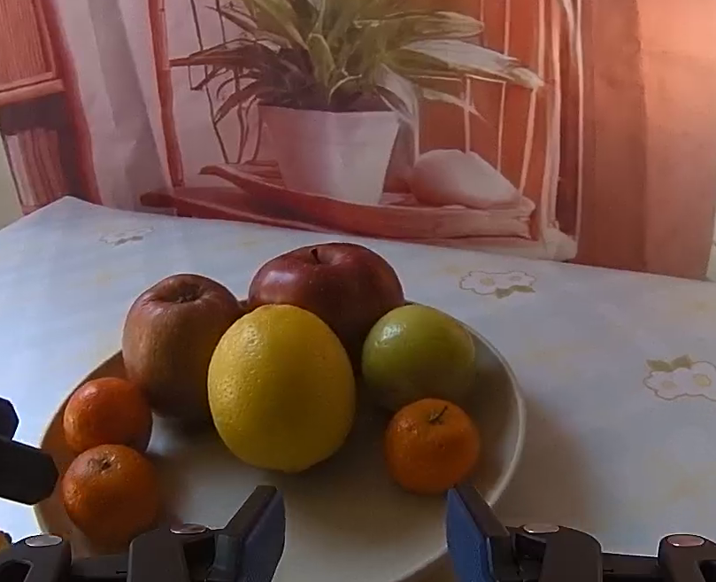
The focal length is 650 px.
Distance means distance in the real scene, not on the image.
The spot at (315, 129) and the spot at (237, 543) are 499 mm apart.
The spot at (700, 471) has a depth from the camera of 229 mm.
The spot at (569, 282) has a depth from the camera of 384 mm.
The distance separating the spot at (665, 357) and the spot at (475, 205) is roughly 254 mm.
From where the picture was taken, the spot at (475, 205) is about 528 mm away.
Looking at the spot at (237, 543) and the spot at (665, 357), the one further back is the spot at (665, 357).
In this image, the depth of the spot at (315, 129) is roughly 566 mm.
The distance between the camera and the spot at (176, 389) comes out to 261 mm.
